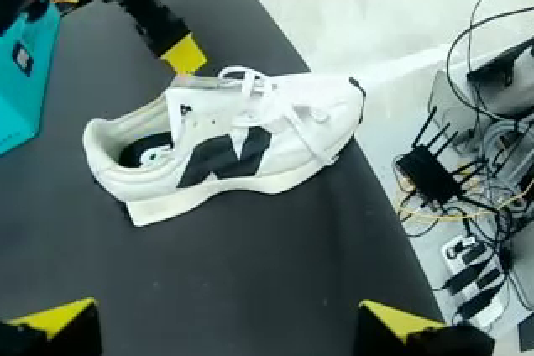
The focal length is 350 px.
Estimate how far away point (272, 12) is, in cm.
173.2
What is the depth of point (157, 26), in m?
0.209
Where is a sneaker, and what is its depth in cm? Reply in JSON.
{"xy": [232, 131], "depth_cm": 32.0}
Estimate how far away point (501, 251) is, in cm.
75.6
